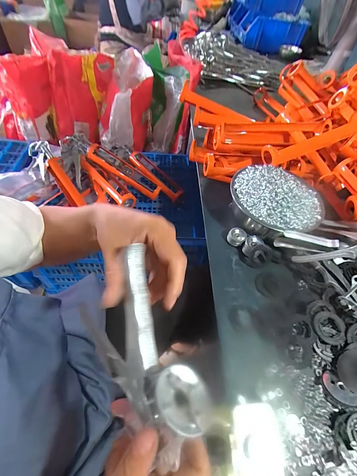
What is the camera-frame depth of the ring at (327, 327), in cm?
35.2
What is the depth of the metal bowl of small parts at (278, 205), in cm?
46.9
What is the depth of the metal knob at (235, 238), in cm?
45.8
